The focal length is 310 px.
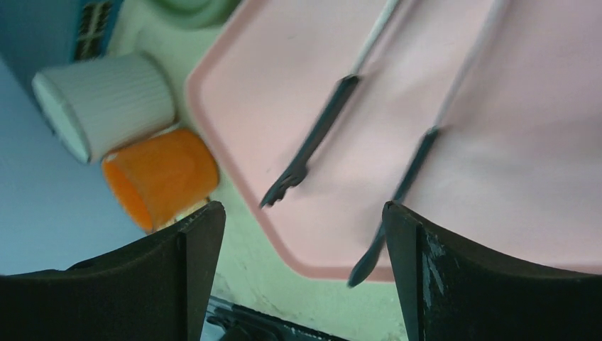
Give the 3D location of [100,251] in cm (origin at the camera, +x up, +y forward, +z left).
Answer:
(-15.8, 63.8, 43.2)

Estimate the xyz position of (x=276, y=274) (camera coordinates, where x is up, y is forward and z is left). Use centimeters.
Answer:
(-11.9, 37.3, 3.7)

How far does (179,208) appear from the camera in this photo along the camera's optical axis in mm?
308

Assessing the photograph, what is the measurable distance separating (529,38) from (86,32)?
380 mm

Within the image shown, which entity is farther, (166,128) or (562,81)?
(166,128)

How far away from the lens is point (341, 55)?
0.18 meters

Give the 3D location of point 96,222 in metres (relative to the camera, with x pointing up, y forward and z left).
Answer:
(-0.098, 0.638, 0.440)

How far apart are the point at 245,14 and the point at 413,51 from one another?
11.8cm

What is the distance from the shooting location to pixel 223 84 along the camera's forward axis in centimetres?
26.1

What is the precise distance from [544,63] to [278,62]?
0.15 meters

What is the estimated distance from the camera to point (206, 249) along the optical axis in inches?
4.56

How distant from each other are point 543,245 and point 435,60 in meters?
0.11

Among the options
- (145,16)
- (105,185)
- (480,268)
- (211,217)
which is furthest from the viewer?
(105,185)

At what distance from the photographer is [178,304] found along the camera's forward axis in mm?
93

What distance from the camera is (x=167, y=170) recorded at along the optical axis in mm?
293

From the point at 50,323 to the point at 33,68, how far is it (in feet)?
1.86

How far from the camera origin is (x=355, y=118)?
0.20 meters

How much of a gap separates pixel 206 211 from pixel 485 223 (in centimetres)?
15.2

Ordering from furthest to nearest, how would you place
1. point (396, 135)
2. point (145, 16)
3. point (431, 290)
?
point (145, 16) → point (396, 135) → point (431, 290)

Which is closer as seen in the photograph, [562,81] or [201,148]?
[562,81]

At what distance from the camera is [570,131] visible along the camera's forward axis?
131mm

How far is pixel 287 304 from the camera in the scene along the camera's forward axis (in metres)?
0.40

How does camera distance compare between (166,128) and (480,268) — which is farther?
(166,128)
